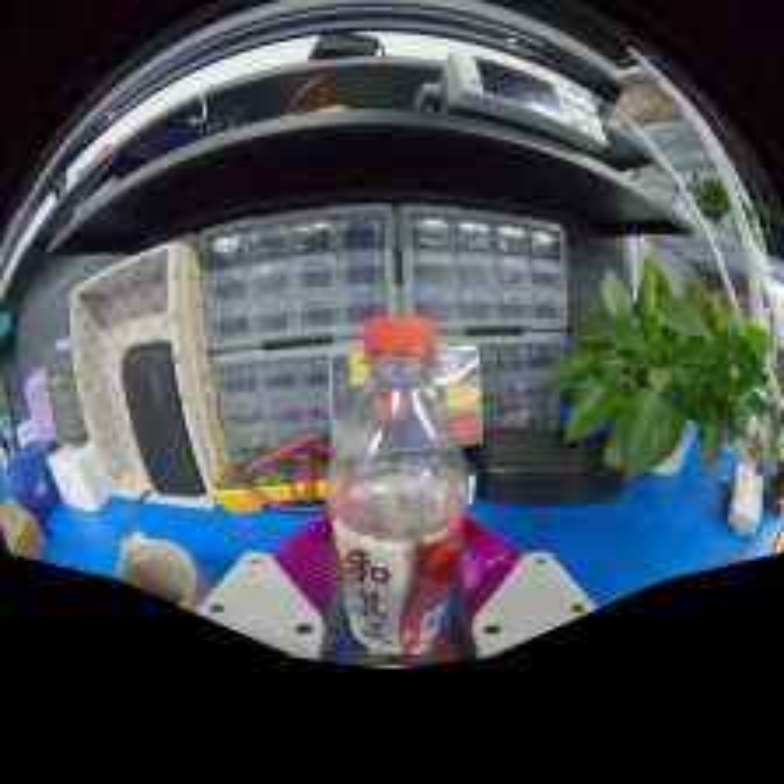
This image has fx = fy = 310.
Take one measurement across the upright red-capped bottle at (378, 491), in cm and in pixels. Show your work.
Actual size ≈ 4.8 cm
Endpoints: (330, 491), (467, 491)
Size in the image = 467 − 330 = 137 px
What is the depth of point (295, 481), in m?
0.349
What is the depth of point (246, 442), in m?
0.417
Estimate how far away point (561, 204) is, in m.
0.444
